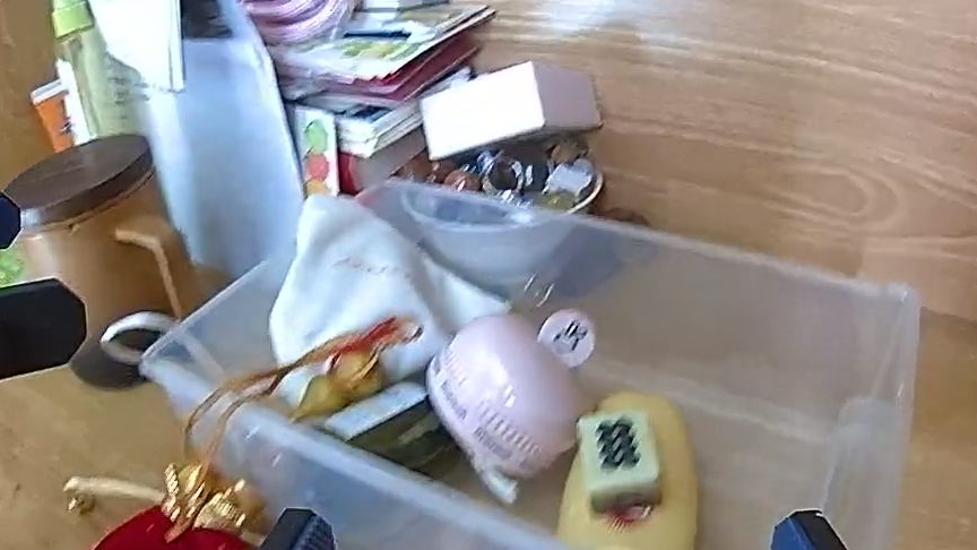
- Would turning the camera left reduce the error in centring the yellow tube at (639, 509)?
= no
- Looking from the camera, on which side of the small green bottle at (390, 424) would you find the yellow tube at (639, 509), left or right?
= right
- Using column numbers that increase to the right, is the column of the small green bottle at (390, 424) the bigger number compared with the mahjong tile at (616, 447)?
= no
